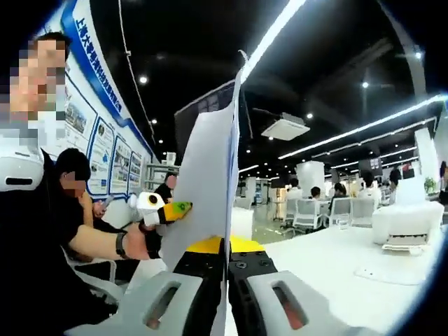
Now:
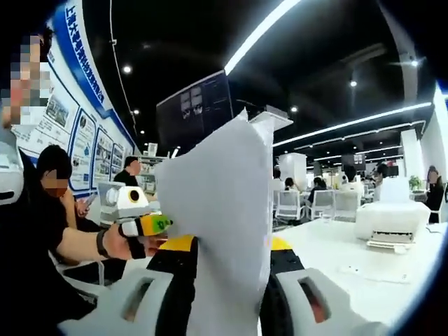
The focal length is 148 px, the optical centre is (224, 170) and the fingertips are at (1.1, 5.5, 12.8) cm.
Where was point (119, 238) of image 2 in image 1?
[138, 236]
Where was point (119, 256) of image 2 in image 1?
[136, 257]
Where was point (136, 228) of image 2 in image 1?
[157, 217]
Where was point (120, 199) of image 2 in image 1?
[139, 202]
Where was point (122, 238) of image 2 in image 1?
[142, 235]
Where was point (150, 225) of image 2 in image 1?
[172, 210]
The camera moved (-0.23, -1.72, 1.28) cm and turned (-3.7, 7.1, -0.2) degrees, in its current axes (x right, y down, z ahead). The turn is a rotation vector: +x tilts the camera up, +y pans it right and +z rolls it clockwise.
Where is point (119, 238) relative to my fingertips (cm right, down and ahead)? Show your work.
Same point in image 1: (138, 236)
Lens distortion: too large to triangulate
Estimated depth ≈ 20.7 cm
Right of the camera ≈ -20.0 cm
Down from the camera ≈ 13.0 cm
From the fingertips = (right, down, depth) - fingertips = (-20.0, 13.0, 20.7) - (1.1, 5.5, 12.8) = (-21.1, 7.5, 7.9) cm
Is that point where the fingertips would close? no
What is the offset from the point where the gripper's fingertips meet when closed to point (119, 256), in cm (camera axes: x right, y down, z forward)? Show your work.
Same point in image 1: (136, 257)
Lens distortion: too large to triangulate
Estimated depth ≈ 20.4 cm
Right of the camera ≈ -21.3 cm
Down from the camera ≈ 17.5 cm
From the fingertips = (right, down, depth) - fingertips = (-21.3, 17.5, 20.4) - (1.1, 5.5, 12.8) = (-22.4, 12.0, 7.6) cm
Is that point where the fingertips would close? no
